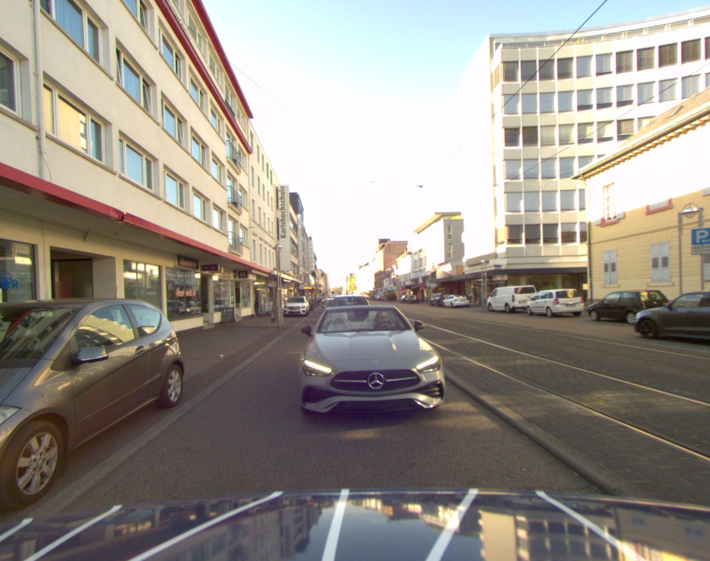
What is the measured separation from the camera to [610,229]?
23.4m

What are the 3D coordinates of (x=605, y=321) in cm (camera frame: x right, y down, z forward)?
(1223, 206, 1885)

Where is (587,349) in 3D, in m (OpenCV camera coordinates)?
(6.08, 1.82, 10.03)

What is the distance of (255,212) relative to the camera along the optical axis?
105 ft

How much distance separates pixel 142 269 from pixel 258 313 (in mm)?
18482

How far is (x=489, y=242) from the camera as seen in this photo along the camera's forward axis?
41.2m

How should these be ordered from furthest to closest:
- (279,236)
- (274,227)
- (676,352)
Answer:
1. (279,236)
2. (274,227)
3. (676,352)

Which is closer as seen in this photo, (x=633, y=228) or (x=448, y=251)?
(x=633, y=228)

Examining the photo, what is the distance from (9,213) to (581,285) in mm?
49094

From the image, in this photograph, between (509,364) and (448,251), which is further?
(448,251)

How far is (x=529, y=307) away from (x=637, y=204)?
8129mm

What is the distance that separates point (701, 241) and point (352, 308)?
12593 mm

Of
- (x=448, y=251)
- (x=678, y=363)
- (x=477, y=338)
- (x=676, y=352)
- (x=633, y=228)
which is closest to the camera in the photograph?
(x=678, y=363)

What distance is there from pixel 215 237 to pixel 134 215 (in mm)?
8412

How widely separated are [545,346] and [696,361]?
10.8 ft

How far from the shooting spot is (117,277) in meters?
11.2

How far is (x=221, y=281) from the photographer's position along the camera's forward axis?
24.1 meters

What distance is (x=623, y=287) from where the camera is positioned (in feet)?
73.5

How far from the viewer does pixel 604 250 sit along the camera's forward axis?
24.0 m

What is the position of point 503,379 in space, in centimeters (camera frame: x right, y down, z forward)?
(268, 180, 688)

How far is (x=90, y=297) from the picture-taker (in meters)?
11.8

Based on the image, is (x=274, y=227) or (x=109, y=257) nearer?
(x=109, y=257)

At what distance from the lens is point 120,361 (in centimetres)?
412
